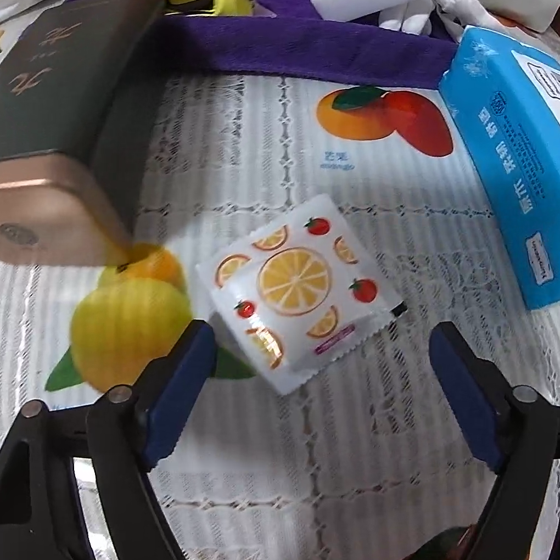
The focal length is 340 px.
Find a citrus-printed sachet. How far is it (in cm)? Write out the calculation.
Position in the image: (298, 292)
Edge pixels: (234, 335), (363, 247)
Span in the image = sqrt((363 - 234)**2 + (335 - 247)**2) = 156 px
True span ~ 6.5 cm
Depth = focal length * true span / span in the image = 340 * 6.5 / 156 = 14.2 cm
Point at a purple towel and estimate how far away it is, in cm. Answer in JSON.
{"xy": [301, 45], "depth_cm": 16.6}
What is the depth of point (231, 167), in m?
0.153
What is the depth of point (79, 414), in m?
0.060
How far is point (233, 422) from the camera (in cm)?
10.6
